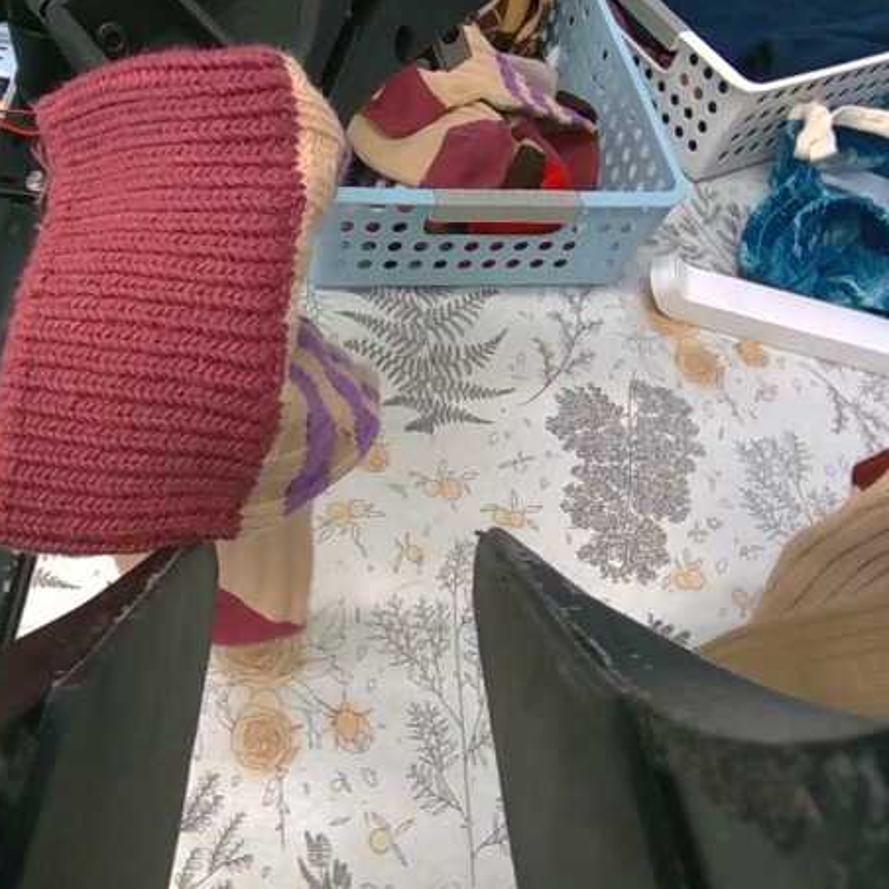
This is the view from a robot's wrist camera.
If you want to line up with the light blue basket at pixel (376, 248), is it a left or a right move?
=> Right.
distance camera the light blue basket
(in inches)
=> ~18.7 inches.
